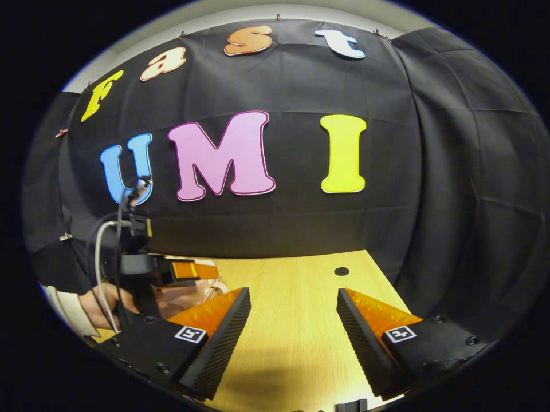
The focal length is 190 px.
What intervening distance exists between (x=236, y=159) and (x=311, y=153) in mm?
245

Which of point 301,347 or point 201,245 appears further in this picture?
point 201,245

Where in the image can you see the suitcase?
[182,298]

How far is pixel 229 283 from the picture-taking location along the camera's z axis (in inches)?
23.27

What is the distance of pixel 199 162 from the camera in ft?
1.886

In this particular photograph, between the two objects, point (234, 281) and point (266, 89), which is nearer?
point (266, 89)

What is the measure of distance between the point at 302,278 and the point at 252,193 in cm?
37.4

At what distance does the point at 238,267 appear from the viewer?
698 mm

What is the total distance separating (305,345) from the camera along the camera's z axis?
0.970 ft

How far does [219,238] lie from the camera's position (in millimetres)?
691

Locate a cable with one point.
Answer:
[98,260]

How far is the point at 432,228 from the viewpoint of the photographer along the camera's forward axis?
0.546 metres

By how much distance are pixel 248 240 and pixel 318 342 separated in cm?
48.3

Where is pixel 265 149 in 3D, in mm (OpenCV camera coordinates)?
(-33, -206, 567)

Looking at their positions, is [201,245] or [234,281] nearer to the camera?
[234,281]

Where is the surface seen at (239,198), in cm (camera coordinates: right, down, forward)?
(-12.2, -2.8, 62.5)

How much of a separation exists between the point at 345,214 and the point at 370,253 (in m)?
0.258

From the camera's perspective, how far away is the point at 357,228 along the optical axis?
0.664 metres

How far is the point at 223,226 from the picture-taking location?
2.191 ft
